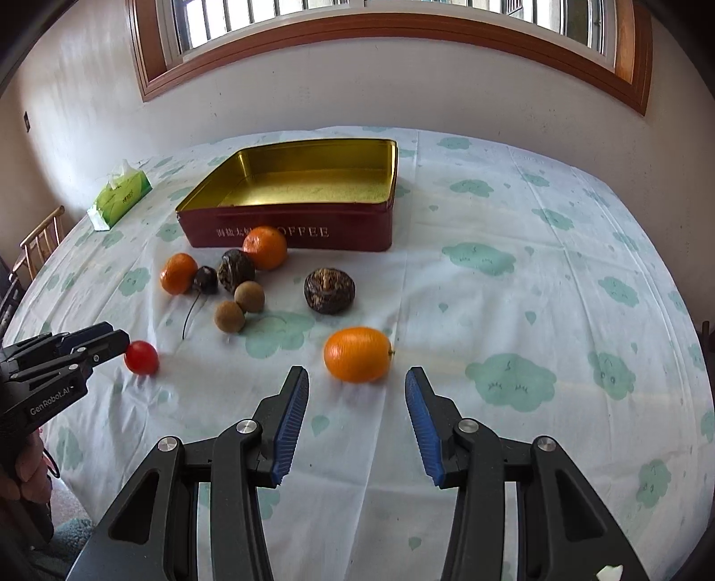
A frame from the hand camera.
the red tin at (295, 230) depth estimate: 0.241 m
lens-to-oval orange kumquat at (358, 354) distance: 0.155 m
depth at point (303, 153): 0.342 m
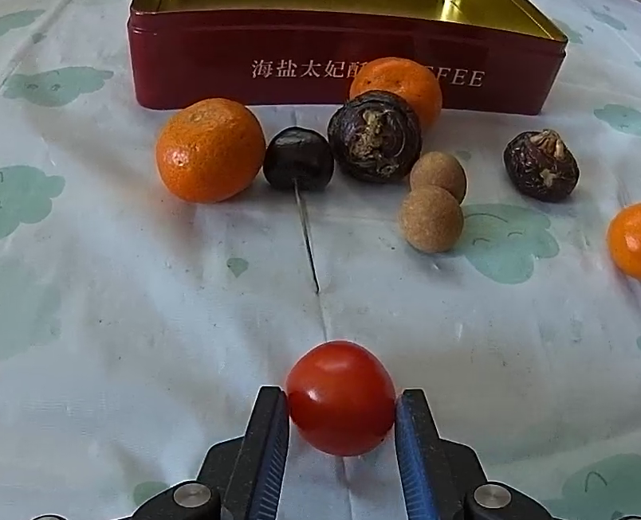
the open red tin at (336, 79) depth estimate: 0.229 m
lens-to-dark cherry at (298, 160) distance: 0.185 m
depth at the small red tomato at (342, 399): 0.110 m
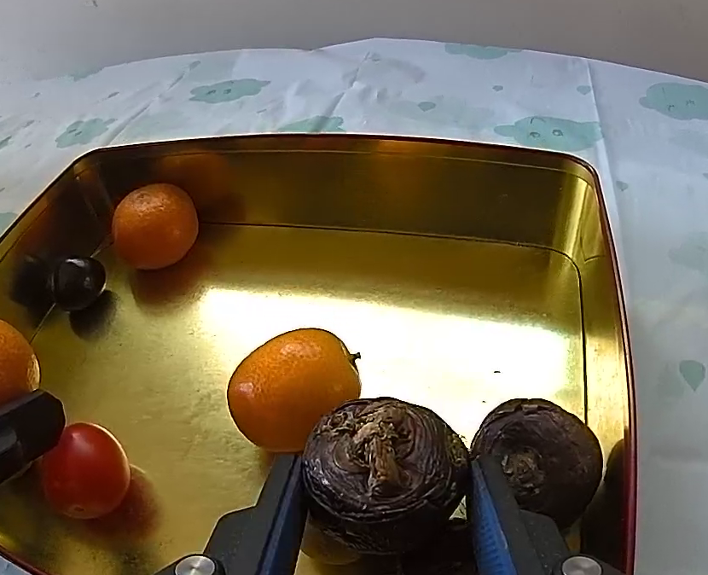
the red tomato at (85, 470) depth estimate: 0.139 m
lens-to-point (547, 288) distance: 0.200 m
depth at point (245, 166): 0.231 m
